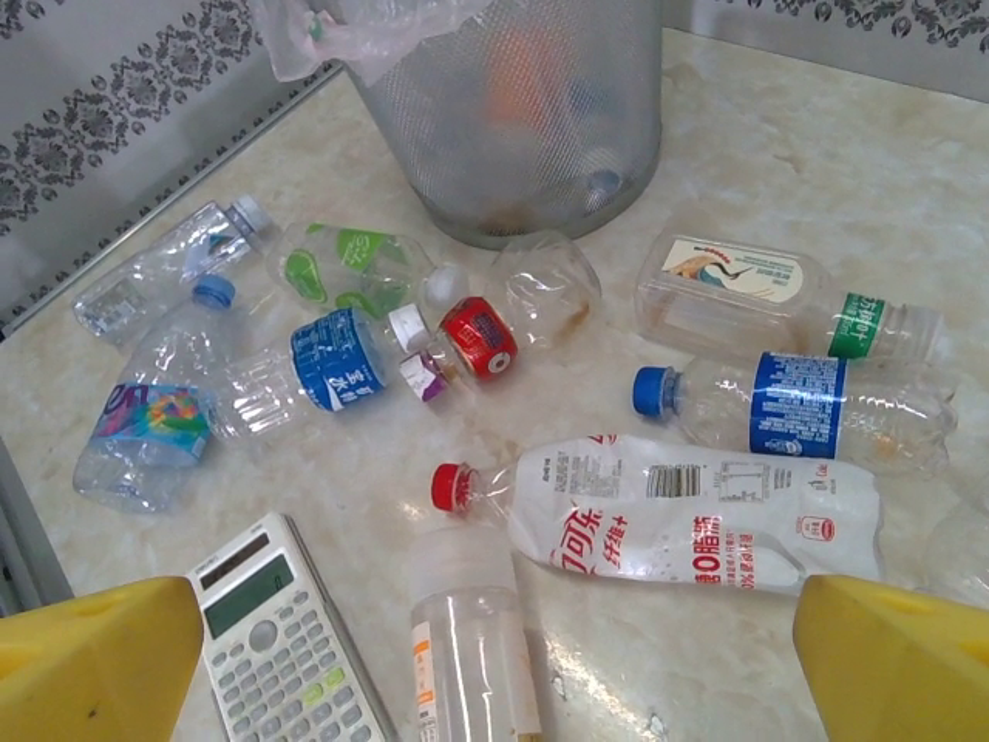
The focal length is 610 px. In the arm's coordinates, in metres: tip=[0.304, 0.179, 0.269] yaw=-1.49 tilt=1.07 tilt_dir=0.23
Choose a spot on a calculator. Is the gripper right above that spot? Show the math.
Calculator: pixel (289, 679)
Spot straight below the gripper: (628, 732)
Error right in the image ~ -0.184 m
Error up in the image ~ 0.029 m
Image right, in the arm's axes = (cos(yaw), sin(yaw)) = (cos(-1.49), sin(-1.49)) = (0.081, -0.997)
Image up, in the arm's axes = (-sin(yaw), cos(yaw)) = (0.997, 0.081)
Move = error right * image right + error up * image up = -0.184 * (0.081, -0.997) + 0.029 * (0.997, 0.081) = (0.014, 0.186) m
New position = tip + move = (0.304, 0.179) + (0.014, 0.186) = (0.318, 0.365) m
Length of the move = sqrt(0.014**2 + 0.186**2) = 0.187 m
Lined up (within 0.02 m)? 0.187 >= 0.02, so no
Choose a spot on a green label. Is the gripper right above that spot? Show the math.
Green label: pixel (856, 328)
Spot straight below the gripper: (628, 732)
Error right in the image ~ 0.150 m
Error up in the image ~ 0.184 m
Image right, in the arm's axes = (cos(yaw), sin(yaw)) = (cos(-1.49), sin(-1.49)) = (0.081, -0.997)
Image up, in the arm's axes = (-sin(yaw), cos(yaw)) = (0.997, 0.081)
Move = error right * image right + error up * image up = 0.150 * (0.081, -0.997) + 0.184 * (0.997, 0.081) = (0.196, -0.135) m
New position = tip + move = (0.304, 0.179) + (0.196, -0.135) = (0.500, 0.044) m
Length of the move = sqrt(0.196**2 + (-0.135)**2) = 0.238 m
Lined up (within 0.02 m)? 0.238 >= 0.02, so no
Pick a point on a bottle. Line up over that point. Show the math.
Bottle: pixel (149, 439)
Spot straight below the gripper: (628, 732)
Error right in the image ~ -0.302 m
Error up in the image ~ 0.178 m
Image right, in the arm's axes = (cos(yaw), sin(yaw)) = (cos(-1.49), sin(-1.49)) = (0.081, -0.997)
Image up, in the arm's axes = (-sin(yaw), cos(yaw)) = (0.997, 0.081)
Move = error right * image right + error up * image up = -0.302 * (0.081, -0.997) + 0.178 * (0.997, 0.081) = (0.153, 0.316) m
New position = tip + move = (0.304, 0.179) + (0.153, 0.316) = (0.457, 0.495) m
Length of the move = sqrt(0.153**2 + 0.316**2) = 0.351 m
Lined up to begin with (within 0.02 m)? 0.351 >= 0.02, so no
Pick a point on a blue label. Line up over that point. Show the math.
Blue label: pixel (798, 393)
Spot straight below the gripper: (628, 732)
Error right in the image ~ 0.108 m
Error up in the image ~ 0.143 m
Image right, in the arm's axes = (cos(yaw), sin(yaw)) = (cos(-1.49), sin(-1.49)) = (0.081, -0.997)
Image up, in the arm's axes = (-sin(yaw), cos(yaw)) = (0.997, 0.081)
Move = error right * image right + error up * image up = 0.108 * (0.081, -0.997) + 0.143 * (0.997, 0.081) = (0.151, -0.096) m
New position = tip + move = (0.304, 0.179) + (0.151, -0.096) = (0.455, 0.083) m
Length of the move = sqrt(0.151**2 + (-0.096)**2) = 0.179 m
Lined up to begin with (within 0.02 m)? 0.179 >= 0.02, so no
